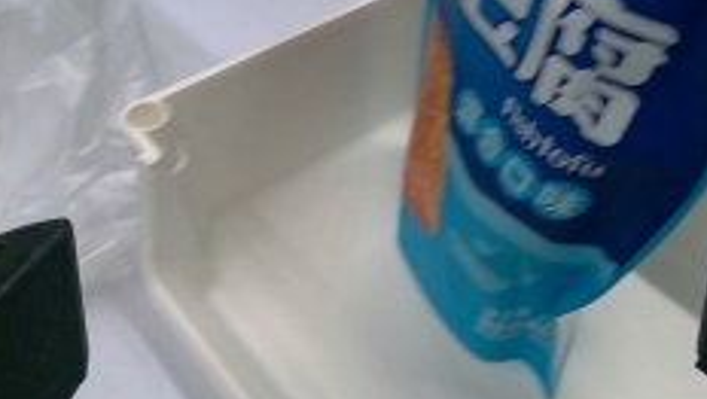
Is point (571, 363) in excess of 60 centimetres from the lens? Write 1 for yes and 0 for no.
0

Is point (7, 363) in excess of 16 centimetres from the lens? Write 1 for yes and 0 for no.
0

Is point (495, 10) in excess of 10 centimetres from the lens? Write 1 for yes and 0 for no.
1

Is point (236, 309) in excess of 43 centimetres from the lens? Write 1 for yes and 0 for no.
0

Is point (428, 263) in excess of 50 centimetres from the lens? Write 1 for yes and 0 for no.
0

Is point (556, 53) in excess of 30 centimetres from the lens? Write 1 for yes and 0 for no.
0

